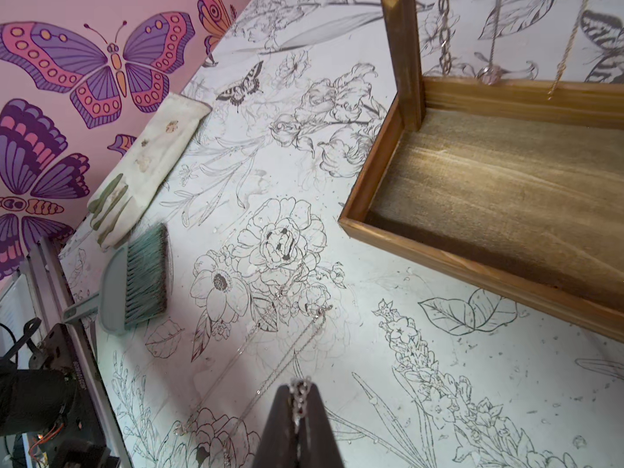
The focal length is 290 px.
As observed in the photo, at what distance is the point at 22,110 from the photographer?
431mm

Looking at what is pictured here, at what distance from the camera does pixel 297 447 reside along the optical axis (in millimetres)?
73

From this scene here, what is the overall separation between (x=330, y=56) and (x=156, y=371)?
42.1 centimetres

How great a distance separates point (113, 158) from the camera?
55.3 centimetres

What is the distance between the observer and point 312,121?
0.36 meters

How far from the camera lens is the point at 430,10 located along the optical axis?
0.35 metres

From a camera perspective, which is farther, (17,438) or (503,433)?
(17,438)

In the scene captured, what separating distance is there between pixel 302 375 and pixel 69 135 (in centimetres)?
54.8

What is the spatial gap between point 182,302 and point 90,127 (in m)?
0.39

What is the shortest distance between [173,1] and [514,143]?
581mm

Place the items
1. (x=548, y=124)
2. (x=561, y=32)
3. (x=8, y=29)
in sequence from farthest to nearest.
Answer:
(x=8, y=29) → (x=561, y=32) → (x=548, y=124)

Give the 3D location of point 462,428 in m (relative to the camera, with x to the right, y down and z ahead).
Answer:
(0.102, 0.124, 0.207)

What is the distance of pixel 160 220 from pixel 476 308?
39.5 cm

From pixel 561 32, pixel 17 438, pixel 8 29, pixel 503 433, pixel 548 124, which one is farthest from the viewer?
pixel 8 29

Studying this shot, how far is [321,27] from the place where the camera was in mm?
418

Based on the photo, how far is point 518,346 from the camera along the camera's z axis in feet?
0.70

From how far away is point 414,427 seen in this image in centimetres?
21.7

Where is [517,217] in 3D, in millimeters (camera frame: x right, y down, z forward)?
(158, -12, 238)

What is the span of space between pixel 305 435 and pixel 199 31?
68.1cm

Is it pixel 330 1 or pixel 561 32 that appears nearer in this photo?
pixel 561 32

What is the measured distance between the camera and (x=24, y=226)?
50.0 centimetres

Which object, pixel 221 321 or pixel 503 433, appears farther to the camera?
pixel 221 321

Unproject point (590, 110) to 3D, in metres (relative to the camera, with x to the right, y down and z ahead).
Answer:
(0.205, -0.085, 0.229)
